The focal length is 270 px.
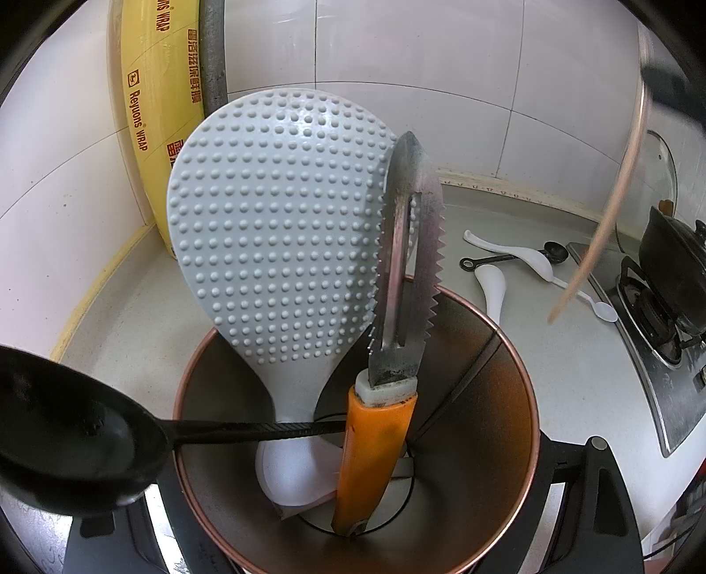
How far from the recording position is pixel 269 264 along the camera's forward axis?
0.287 ft

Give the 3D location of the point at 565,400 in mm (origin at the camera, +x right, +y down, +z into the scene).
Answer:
(268, 112, 249)

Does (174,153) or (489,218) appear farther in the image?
(489,218)

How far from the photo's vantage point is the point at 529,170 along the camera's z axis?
1.379 feet

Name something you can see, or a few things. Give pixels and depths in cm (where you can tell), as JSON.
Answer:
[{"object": "copper-rimmed metal utensil holder", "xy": [486, 398]}, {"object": "pale grey countertop", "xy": [550, 366], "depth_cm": 28.4}, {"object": "small white spoon", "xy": [605, 311]}, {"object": "black measuring spoon", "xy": [512, 258], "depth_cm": 41.7}]

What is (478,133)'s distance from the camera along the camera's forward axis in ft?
1.281

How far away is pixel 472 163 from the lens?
43.7cm

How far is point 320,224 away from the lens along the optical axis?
8.7cm

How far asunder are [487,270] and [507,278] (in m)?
0.055

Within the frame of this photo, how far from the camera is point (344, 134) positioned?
0.077 m

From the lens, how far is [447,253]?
1.426 feet

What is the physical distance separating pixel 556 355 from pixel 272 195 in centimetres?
38.9

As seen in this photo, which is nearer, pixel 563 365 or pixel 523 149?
pixel 563 365

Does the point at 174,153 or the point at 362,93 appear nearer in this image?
the point at 174,153

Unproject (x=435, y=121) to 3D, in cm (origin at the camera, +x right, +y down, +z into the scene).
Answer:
(15.6, -32.9, 38.9)

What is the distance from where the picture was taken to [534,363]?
0.948 feet

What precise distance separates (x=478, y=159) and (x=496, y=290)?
0.884ft

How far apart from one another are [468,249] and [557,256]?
0.191 meters
